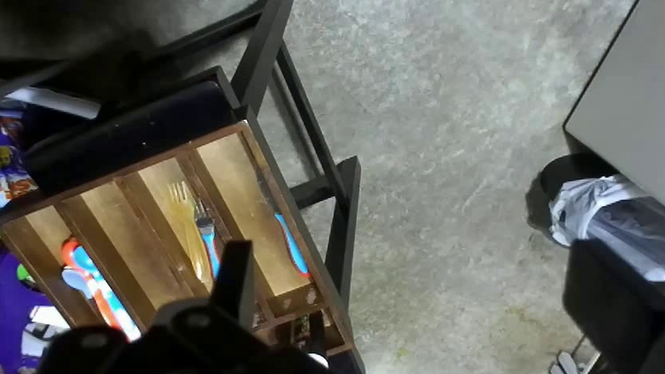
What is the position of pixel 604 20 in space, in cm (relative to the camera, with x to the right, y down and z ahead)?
(59.7, -36.7, 131.9)

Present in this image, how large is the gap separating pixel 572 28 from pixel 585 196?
375 millimetres

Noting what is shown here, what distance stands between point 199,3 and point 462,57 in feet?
1.91

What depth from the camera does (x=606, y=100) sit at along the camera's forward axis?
1295 millimetres

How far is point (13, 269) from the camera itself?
3.489 feet

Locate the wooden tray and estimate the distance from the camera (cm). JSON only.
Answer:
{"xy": [124, 235], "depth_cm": 64.8}

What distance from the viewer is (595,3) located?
1.30 metres

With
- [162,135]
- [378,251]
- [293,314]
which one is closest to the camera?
[162,135]

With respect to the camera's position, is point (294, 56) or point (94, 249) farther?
point (294, 56)

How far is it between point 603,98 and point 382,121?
1.576 ft

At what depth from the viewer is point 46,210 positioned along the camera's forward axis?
2.031ft

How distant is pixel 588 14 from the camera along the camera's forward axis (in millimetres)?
1308

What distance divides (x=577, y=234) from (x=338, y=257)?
562mm

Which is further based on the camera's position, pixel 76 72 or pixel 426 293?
pixel 426 293

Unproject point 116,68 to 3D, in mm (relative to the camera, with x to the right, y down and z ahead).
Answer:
(-474, -260, 1256)

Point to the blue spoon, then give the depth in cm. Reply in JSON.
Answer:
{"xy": [75, 278], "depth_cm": 65.1}

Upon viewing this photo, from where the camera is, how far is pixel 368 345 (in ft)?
5.26

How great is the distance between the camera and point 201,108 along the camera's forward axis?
592 mm

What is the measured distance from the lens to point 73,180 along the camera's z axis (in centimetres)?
61.1
